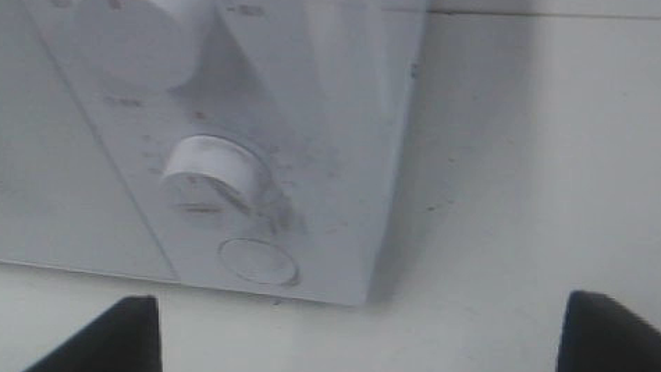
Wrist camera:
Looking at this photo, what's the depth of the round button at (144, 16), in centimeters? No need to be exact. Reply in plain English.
I'd say 19 centimetres.
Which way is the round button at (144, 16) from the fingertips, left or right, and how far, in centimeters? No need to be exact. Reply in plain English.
Approximately 6 centimetres left.
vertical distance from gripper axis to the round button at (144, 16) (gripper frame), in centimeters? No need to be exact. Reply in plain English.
Around 4 centimetres up, I think.
